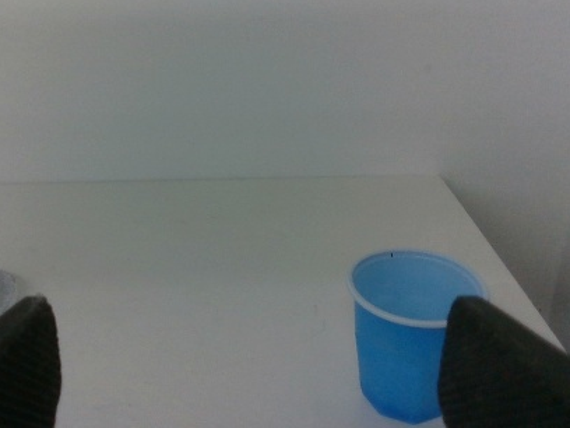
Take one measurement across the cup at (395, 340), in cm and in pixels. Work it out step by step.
Real span: about 8.8 cm
Edges: (371, 402), (431, 253)
Apparent span = sqrt((431 - 371)^2 + (402 - 253)^2) = 161 px
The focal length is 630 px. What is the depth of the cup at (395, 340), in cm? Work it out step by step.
Depth = focal length * real span / apparent span = 630 * 8.8 / 161 = 34.4 cm
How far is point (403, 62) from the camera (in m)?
0.601
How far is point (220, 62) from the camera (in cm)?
60.3
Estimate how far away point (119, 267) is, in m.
0.506
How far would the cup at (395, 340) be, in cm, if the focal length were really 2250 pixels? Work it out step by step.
Depth = focal length * real span / apparent span = 2250 * 8.8 / 161 = 123.0 cm
